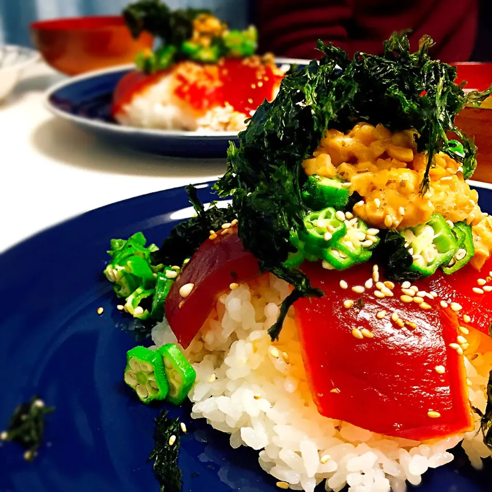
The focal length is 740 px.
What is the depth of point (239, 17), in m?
1.027
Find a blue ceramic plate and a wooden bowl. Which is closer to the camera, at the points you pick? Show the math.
Blue ceramic plate: at (100, 121), depth ≈ 61.3 cm
Wooden bowl: at (87, 42), depth ≈ 77.5 cm
Compare the depths: 61.3 < 77.5
Closer to the camera: blue ceramic plate
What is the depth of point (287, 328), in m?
0.378
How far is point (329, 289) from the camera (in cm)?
36.4
